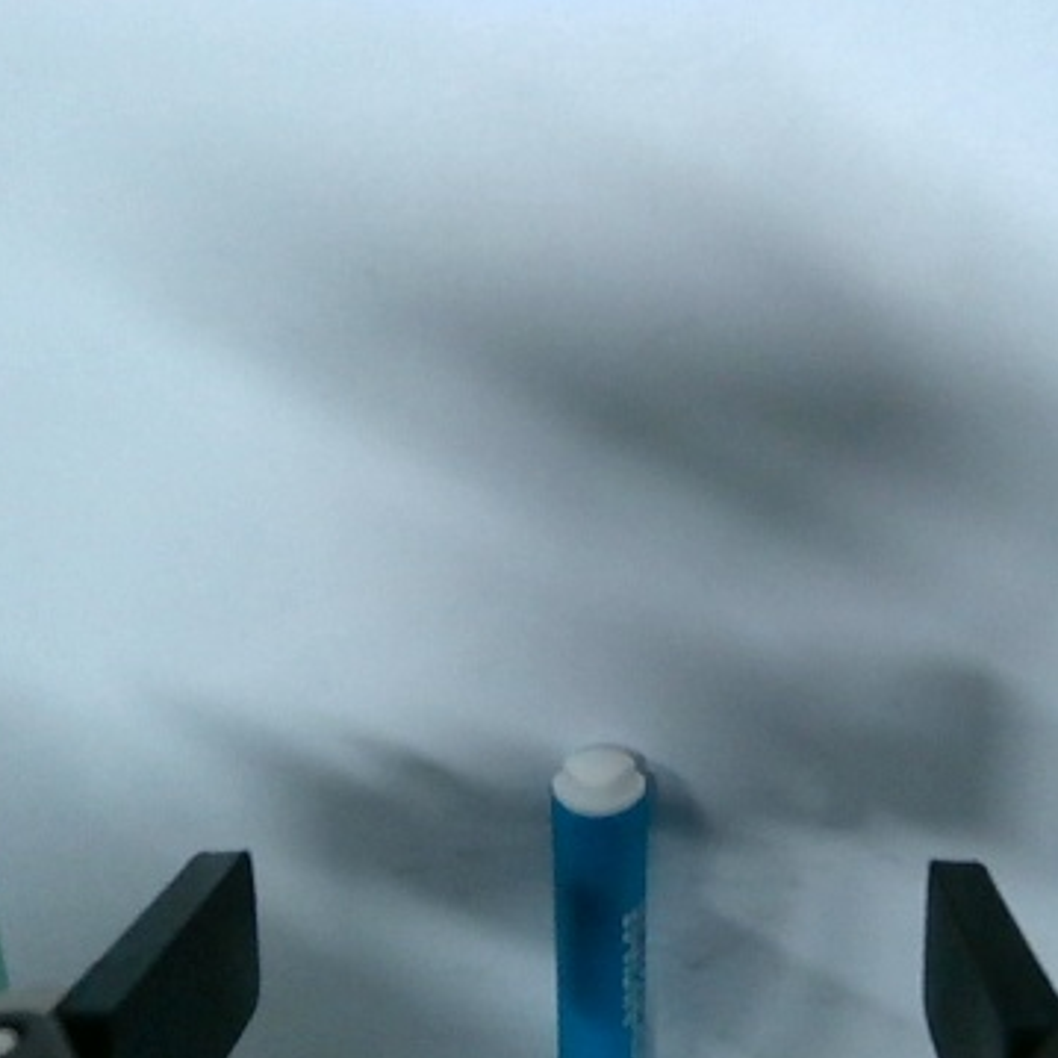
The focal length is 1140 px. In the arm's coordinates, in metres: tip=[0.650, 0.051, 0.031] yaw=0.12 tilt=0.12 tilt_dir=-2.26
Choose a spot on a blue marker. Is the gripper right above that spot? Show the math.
Blue marker: pixel (599, 791)
Where the gripper would land: (618, 822)
Offset right in the image ≈ -0.004 m
Offset up in the image ≈ 0.002 m
Image right, in the arm's axes = (cos(yaw), sin(yaw)) = (cos(0.12), sin(0.12)) = (0.993, 0.120)
Image up, in the arm's axes = (-sin(yaw), cos(yaw)) = (-0.120, 0.993)
Move = offset right × image right + offset up × image up = -0.004 × (0.993, 0.120) + 0.002 × (-0.120, 0.993) = (-0.004, 0.002) m
Target = tip + move = (0.650, 0.051) + (-0.004, 0.002) = (0.646, 0.053) m
Distance to move = √((-0.004)² + 0.002²) = 0.004 m
Lined up (within 0.02 m)? 0.004 < 0.02, so yes
